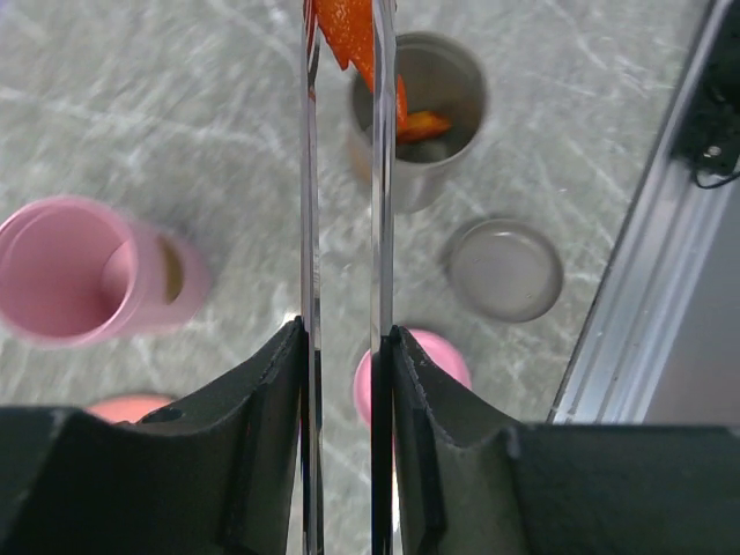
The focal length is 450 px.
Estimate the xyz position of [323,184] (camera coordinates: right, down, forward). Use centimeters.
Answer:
(-4.8, -10.1, 47.8)

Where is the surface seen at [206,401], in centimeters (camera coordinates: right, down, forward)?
(-3.0, 2.3, 8.4)

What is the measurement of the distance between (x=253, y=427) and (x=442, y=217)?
43.0 cm

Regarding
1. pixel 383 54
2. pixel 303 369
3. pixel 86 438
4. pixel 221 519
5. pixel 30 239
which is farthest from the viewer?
pixel 30 239

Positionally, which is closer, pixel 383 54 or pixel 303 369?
pixel 303 369

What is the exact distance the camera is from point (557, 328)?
1.559 ft

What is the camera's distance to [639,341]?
47.6cm

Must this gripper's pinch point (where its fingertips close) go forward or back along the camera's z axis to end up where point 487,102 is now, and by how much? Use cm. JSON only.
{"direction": "forward", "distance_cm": 17.8}

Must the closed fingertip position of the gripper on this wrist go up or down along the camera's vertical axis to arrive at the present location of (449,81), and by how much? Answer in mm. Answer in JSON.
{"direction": "up", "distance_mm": 179}

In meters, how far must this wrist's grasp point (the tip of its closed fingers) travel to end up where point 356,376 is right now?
0.31

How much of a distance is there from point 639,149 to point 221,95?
45.8cm

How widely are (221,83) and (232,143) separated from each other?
0.222 feet

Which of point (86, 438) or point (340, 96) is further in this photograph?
point (340, 96)

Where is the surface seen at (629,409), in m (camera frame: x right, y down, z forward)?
(0.275, 0.136, 0.472)

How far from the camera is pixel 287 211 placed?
0.47 m

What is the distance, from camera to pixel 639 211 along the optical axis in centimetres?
48.6

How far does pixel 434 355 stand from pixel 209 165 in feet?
1.00

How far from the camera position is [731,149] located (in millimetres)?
480

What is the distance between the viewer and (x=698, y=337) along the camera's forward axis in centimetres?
47.9

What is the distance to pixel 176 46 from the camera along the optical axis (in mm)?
483

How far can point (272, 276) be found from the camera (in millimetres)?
470

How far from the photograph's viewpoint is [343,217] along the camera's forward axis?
0.48 m

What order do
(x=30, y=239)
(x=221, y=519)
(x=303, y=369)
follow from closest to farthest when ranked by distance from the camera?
(x=221, y=519)
(x=303, y=369)
(x=30, y=239)

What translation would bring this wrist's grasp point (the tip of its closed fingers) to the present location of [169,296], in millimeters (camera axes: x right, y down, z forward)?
(-161, -4, 230)

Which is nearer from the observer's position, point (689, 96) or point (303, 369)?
point (303, 369)

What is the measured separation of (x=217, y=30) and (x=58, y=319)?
0.34 m

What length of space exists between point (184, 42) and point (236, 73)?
0.07 metres
